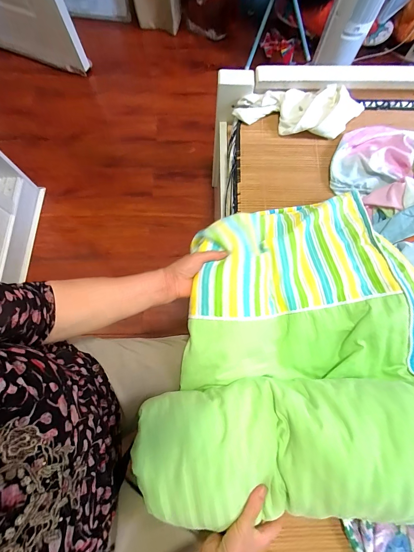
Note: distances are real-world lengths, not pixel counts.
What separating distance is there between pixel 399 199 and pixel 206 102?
93.6 cm

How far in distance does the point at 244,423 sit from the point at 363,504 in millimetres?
169

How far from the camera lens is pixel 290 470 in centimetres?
35.7

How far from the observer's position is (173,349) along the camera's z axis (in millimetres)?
490

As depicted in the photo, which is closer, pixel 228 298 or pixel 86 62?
pixel 228 298

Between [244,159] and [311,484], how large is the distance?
2.224 feet

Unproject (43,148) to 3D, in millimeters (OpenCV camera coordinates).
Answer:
(-701, -547, 1113)

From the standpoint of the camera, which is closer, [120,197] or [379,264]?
[379,264]

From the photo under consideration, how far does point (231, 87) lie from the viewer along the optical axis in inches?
27.10

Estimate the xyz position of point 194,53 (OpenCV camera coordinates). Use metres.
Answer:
(-0.057, -1.022, 1.190)

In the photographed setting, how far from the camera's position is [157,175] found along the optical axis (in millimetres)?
1092

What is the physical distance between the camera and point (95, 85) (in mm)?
1147

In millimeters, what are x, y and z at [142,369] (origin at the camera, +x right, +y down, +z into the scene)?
(-115, 168, 464)

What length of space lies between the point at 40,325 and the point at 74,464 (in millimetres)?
166

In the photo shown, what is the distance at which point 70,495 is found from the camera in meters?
0.239

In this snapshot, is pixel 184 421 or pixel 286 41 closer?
pixel 184 421

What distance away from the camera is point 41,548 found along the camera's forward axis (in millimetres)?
203

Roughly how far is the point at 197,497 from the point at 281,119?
0.805 metres

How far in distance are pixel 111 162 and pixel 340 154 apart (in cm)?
89.6

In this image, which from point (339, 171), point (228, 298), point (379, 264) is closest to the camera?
point (228, 298)

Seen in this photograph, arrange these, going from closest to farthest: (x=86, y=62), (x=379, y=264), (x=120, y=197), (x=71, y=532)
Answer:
(x=71, y=532) < (x=379, y=264) < (x=120, y=197) < (x=86, y=62)

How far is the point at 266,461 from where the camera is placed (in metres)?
0.356

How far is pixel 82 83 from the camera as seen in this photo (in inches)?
46.16
